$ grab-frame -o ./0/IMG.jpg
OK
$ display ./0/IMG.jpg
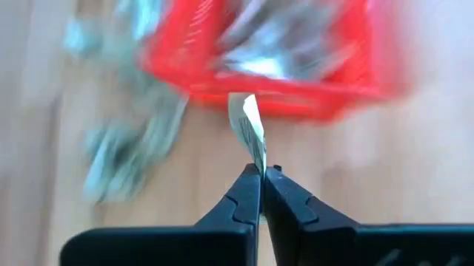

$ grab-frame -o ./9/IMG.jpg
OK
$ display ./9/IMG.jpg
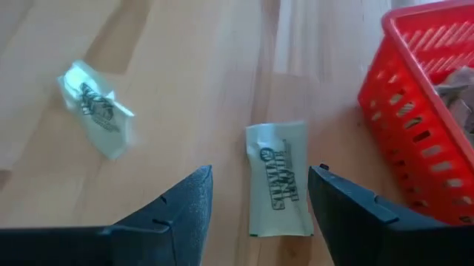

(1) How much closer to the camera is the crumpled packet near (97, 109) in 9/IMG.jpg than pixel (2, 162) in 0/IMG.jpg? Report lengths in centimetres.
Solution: 7.6 centimetres
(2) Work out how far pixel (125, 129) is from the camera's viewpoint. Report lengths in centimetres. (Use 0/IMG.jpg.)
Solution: 20.6 centimetres
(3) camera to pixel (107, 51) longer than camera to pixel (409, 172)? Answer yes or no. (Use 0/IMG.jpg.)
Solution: yes
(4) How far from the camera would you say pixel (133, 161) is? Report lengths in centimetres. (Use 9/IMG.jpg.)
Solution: 13.6 centimetres
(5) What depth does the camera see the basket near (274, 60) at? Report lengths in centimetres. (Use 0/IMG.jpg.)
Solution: 19.2 centimetres
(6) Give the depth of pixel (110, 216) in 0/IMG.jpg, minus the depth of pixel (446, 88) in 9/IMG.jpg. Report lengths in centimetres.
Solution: 4.6 centimetres
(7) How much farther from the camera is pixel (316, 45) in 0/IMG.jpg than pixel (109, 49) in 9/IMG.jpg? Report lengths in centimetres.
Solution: 2.5 centimetres
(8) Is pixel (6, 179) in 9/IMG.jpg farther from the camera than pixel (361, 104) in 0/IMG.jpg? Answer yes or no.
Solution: no
